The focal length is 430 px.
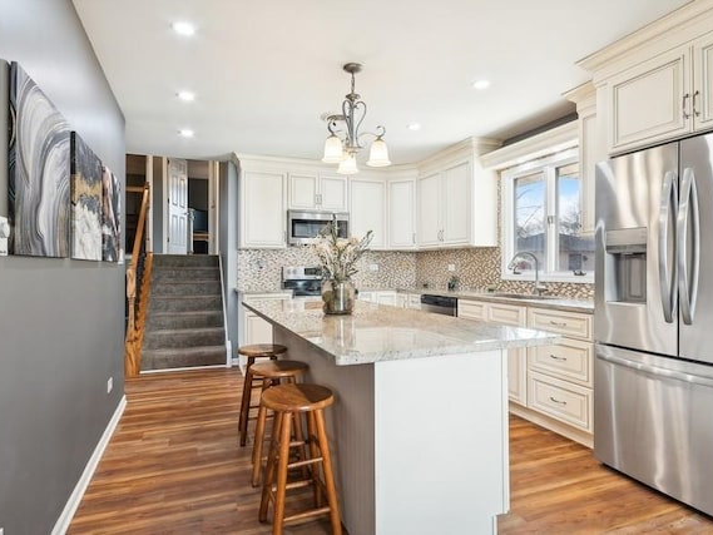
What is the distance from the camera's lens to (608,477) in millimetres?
2523

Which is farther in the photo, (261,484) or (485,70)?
(485,70)

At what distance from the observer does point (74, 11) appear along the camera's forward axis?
2162mm

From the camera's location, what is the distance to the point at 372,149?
2636 mm

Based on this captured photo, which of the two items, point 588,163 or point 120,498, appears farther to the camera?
point 588,163

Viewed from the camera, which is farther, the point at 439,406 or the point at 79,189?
the point at 79,189

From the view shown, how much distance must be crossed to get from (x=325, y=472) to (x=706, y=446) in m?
1.81

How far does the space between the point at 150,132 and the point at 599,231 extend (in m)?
3.96

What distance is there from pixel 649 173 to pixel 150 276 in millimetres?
5818

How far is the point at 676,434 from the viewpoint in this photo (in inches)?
87.7

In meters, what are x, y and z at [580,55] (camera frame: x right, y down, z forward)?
(1.38, -1.31, 2.71)

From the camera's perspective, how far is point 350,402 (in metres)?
1.88

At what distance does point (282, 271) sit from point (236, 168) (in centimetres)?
140

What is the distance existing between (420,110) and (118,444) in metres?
3.40

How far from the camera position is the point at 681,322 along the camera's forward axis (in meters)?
2.19

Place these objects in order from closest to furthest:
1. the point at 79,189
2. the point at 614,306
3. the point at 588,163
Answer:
the point at 79,189
the point at 614,306
the point at 588,163

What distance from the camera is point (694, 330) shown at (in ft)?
6.99

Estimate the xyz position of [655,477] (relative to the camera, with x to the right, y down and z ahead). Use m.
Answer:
(1.57, 1.11, 2.32)

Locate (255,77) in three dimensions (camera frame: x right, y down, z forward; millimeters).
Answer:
(-701, -1312, 2970)

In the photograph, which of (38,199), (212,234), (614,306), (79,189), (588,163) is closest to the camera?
(38,199)

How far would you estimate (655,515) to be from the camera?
7.04 feet

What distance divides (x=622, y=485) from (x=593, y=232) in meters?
1.62

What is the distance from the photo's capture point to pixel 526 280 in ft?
13.8
